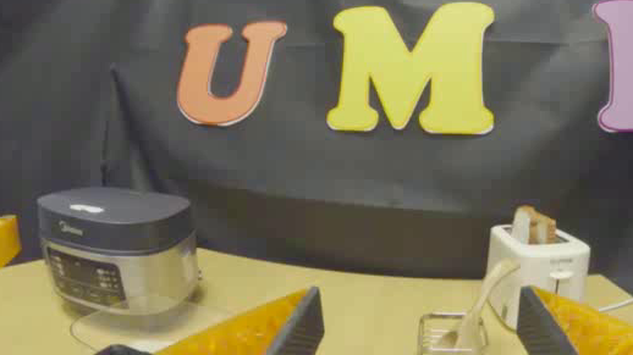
Operator: What's the distance from my viewpoint to the point at (285, 225)? Roughly is fine.
Robot: about 89 centimeters
Operator: I want the depth gap: how far behind the point at (469, 38) is the point at (205, 33)? Roughly is fine.
Robot: about 30 centimeters
Operator: What's the depth of the spoon at (472, 315) in this frame? Roughly is fine.
Robot: about 39 centimeters
Operator: From where this photo was taken, how far away is the point at (478, 260)? Roughly is fine.
Robot: about 74 centimeters
Operator: Under 40 centimeters from the camera, the point at (138, 50)? Return a boolean.
Robot: false
Operator: Is distance camera to the point at (341, 7) smaller than 40 centimeters? Return a boolean.
Robot: false
Operator: Estimate how far the spoon at (472, 315) lies from the point at (385, 192) in the physical scene. Roughly is fine.
Robot: about 43 centimeters
